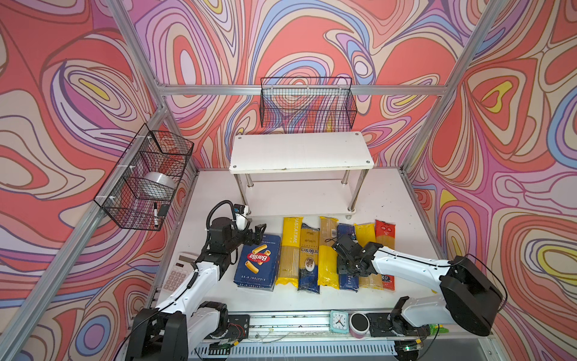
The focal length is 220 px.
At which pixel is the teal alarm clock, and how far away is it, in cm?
(339, 319), 74.7 cm
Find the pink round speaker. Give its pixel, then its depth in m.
(359, 323), 0.710 m
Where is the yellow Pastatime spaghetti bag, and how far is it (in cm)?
(290, 254), 89.2 cm
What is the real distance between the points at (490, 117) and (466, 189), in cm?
26.1
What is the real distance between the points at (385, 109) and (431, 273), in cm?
79.6
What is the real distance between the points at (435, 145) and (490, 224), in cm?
45.8
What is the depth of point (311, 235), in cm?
95.1
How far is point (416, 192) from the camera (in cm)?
118.9
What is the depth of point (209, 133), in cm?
110.0
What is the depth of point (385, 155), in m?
1.24
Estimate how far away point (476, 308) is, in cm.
42.3
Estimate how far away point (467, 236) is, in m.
0.84
